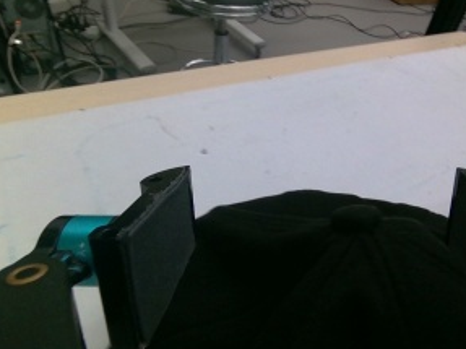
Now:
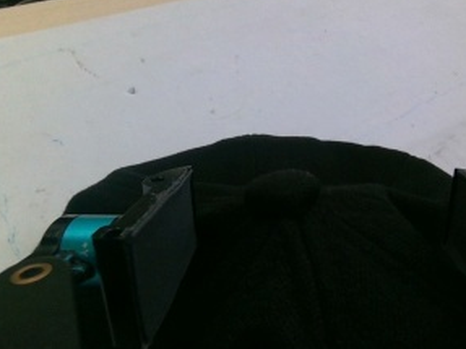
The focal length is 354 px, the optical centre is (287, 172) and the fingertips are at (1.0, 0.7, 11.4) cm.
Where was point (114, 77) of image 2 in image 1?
[190, 140]
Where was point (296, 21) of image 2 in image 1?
[331, 104]
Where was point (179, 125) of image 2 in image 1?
[241, 181]
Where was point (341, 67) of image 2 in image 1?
[369, 142]
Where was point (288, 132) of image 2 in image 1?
[334, 190]
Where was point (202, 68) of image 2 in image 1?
[258, 137]
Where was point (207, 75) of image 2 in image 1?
[262, 143]
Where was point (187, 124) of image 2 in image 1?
[248, 180]
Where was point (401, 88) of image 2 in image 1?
[419, 161]
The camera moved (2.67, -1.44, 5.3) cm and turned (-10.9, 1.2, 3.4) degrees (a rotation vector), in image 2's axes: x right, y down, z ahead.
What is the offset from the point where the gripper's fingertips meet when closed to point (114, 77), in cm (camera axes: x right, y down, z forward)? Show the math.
In image 1: (190, 140)
Lens distortion: small
Without the rotation = (190, 140) rotated by (10.9, -1.2, -3.4) degrees = (175, 76)
Disparity in x = 175 - 114 = 61 px
Pixels from centre = 175 - 287 = -112 px
Depth = (focal length · move right - pixels from centre · move ahead) / disparity = (354 · 2.67 - (-112) · 5.3) / 61 = (945.18 - (-593.6)) / 61 = 1538.78 / 61 = 25.2 cm
Right of the camera = (x - centre x) · depth / focal length = (114 - 287) · 25.2 / 354 = -12.3 cm
Down from the camera = (y - centre y) · depth / focal length = (77 - 172) · 25.2 / 354 = -6.8 cm
From the fingertips = (right, down, depth) - fingertips = (-12.3, -6.8, 25.2) - (1.0, 0.7, 11.4) = (-13.3, -7.5, 13.8) cm
Would the fingertips close on that exact spot? no
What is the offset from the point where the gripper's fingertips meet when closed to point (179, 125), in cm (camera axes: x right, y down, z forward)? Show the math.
In image 1: (241, 181)
Lens distortion: small
Without the rotation = (241, 181) rotated by (10.9, -1.2, -3.4) degrees = (231, 116)
Disparity in x = 231 - 179 = 52 px
Pixels from centre = 231 - 287 = -56 px
Depth = (focal length · move right - pixels from centre · move ahead) / disparity = (354 · 2.67 - (-56) · 5.3) / 52 = (945.18 - (-296.8)) / 52 = 1241.98 / 52 = 23.9 cm
Right of the camera = (x - centre x) · depth / focal length = (179 - 287) · 23.9 / 354 = -7.3 cm
Down from the camera = (y - centre y) · depth / focal length = (125 - 172) · 23.9 / 354 = -3.2 cm
From the fingertips = (right, down, depth) - fingertips = (-7.3, -3.2, 23.9) - (1.0, 0.7, 11.4) = (-8.3, -3.9, 12.5) cm
Would the fingertips close on that exact spot? no
